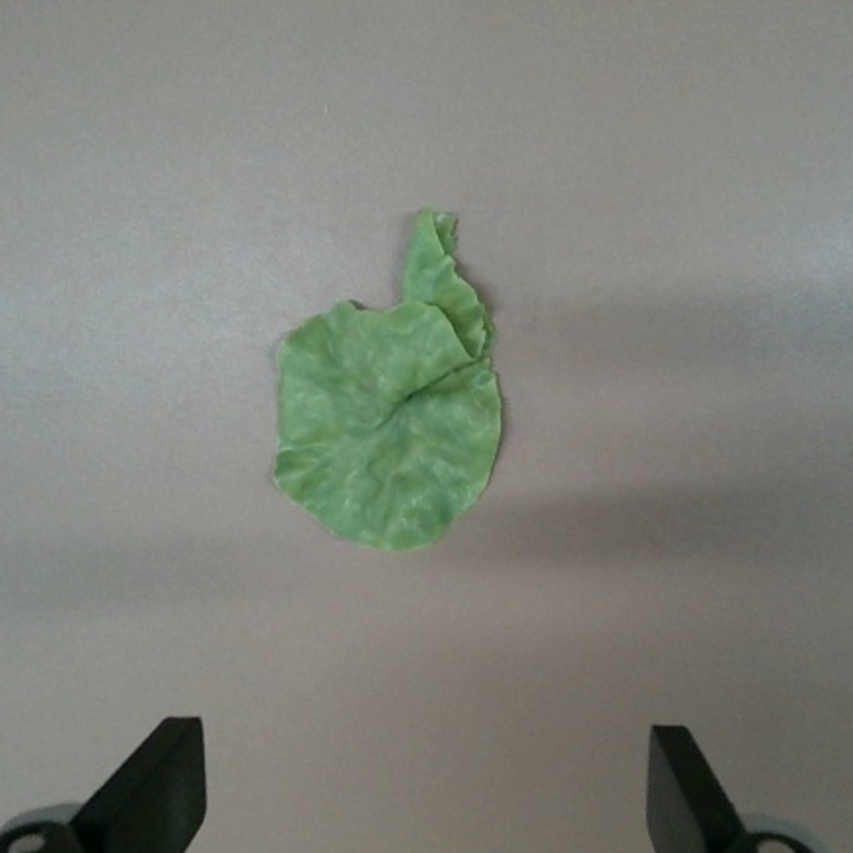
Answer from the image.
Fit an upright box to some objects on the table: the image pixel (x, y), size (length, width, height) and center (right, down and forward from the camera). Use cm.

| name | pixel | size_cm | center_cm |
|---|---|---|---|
| green leaf | [390, 421] | [14.8, 9.8, 2.3] | [-1.7, -1.6, 33.7] |

